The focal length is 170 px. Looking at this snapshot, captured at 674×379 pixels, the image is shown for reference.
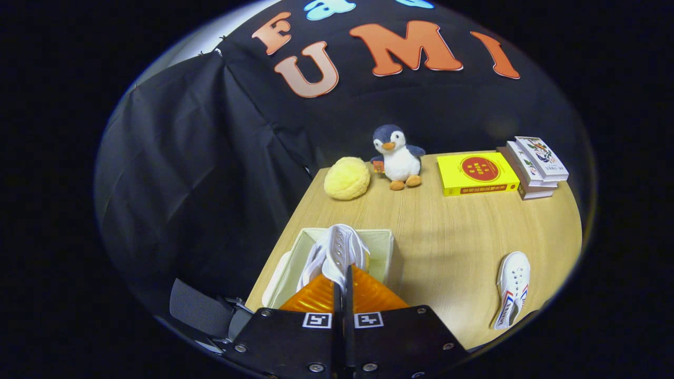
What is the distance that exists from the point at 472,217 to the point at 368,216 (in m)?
0.308

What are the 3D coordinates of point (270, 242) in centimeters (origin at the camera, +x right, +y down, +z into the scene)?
(-46.3, 34.0, 101.1)

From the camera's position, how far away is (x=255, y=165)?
891 millimetres

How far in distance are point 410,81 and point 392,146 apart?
1.168ft

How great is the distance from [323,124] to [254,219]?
2.411ft

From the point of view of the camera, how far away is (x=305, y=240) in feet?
1.096

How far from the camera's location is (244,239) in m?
0.868

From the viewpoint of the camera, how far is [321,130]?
872 millimetres

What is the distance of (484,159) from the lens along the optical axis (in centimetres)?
42.5

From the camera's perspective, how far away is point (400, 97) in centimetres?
55.8

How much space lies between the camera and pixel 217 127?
0.685 meters

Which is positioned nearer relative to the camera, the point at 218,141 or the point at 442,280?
the point at 442,280

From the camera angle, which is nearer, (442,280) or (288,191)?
(442,280)

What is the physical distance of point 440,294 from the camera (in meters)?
0.270

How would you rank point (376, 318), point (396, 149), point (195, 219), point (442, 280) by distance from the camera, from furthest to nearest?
1. point (195, 219)
2. point (396, 149)
3. point (442, 280)
4. point (376, 318)

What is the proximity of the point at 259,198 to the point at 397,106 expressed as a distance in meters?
0.917

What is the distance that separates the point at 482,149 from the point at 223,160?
127.6cm

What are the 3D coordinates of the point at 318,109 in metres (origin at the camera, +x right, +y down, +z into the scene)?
(-0.120, -0.502, 0.760)

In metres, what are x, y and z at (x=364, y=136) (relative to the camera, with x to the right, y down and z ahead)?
(0.111, -0.340, 0.804)

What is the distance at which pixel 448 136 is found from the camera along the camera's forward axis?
0.601m

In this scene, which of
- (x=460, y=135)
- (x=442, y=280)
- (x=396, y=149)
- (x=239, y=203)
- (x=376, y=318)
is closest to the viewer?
(x=376, y=318)

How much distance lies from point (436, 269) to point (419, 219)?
0.166 meters

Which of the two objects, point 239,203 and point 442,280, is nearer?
point 442,280
